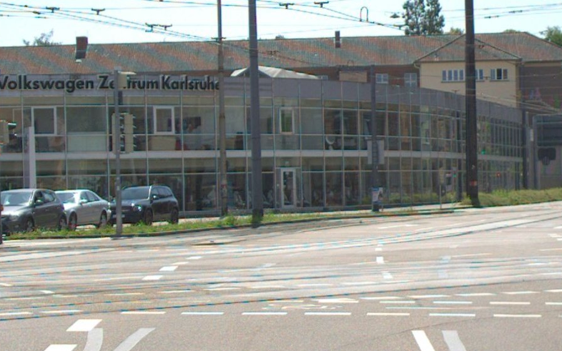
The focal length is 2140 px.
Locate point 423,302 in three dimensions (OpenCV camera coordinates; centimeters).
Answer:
(170, 151, 2556)

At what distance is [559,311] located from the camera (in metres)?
24.3

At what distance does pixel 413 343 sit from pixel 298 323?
2.47 m

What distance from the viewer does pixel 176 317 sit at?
23350mm

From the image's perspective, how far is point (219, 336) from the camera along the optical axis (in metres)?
20.9

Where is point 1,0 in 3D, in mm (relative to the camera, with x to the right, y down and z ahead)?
(-7251, -4495, 55603)

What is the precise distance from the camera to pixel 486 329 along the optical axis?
864 inches

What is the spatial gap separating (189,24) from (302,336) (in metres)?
35.8

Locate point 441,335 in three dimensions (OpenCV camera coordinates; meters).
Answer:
(1.60, 1.58, 21.31)

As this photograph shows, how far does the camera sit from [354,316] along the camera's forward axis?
23400mm

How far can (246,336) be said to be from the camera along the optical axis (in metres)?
20.9

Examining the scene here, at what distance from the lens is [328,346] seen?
19.9m

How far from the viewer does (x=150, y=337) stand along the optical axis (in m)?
20.9

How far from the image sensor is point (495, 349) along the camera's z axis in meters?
19.8
